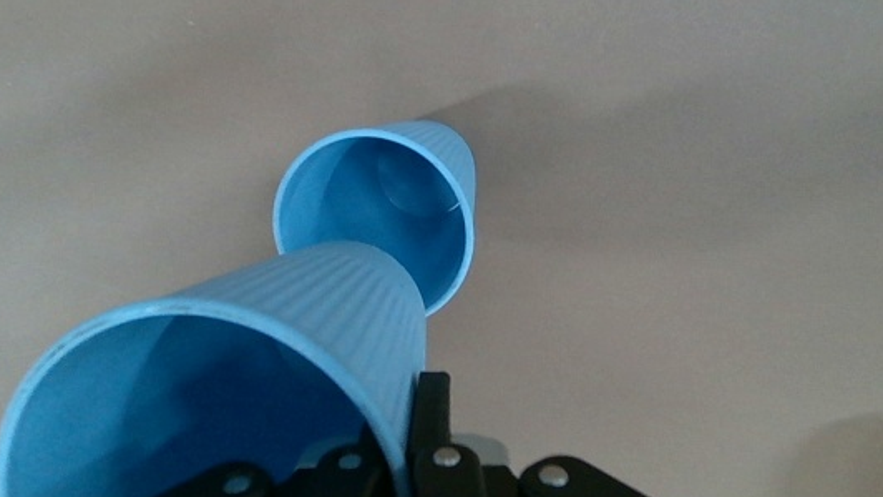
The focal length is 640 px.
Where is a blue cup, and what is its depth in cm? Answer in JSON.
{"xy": [264, 364], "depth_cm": 20.4}
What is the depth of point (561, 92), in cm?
33.1
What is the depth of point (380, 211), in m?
0.340
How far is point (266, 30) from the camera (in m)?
0.348
